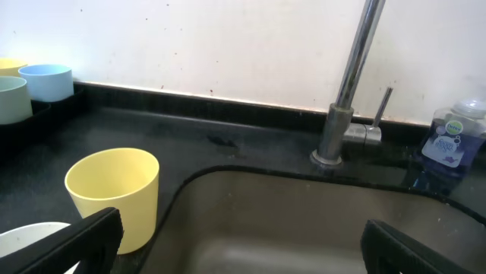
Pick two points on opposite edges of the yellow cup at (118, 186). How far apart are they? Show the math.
Actual size: about 10.2 cm
Endpoints: (100, 151), (147, 241)
Size in the image = sqrt((147 - 100)^2 + (241 - 151)^2) = 102 px
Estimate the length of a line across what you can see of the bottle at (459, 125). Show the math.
Actual size: about 13.1 cm
Endpoints: (437, 174), (472, 99)
Size in the image = sqrt((472 - 437)^2 + (174 - 99)^2) = 83 px
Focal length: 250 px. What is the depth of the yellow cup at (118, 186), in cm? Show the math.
Depth = focal length * actual size / size in the image = 250 * 10.2 / 102 = 25.0 cm
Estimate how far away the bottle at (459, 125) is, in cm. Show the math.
Depth = focal length * actual size / size in the image = 250 * 13.1 / 83 = 39.5 cm
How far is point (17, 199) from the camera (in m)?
0.290
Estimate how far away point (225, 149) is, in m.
0.424
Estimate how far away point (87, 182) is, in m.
0.233
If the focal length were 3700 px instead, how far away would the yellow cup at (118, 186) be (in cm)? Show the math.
Depth = focal length * actual size / size in the image = 3700 * 10.2 / 102 = 370.0 cm
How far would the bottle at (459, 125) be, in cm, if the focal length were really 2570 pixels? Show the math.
Depth = focal length * actual size / size in the image = 2570 * 13.1 / 83 = 405.6 cm
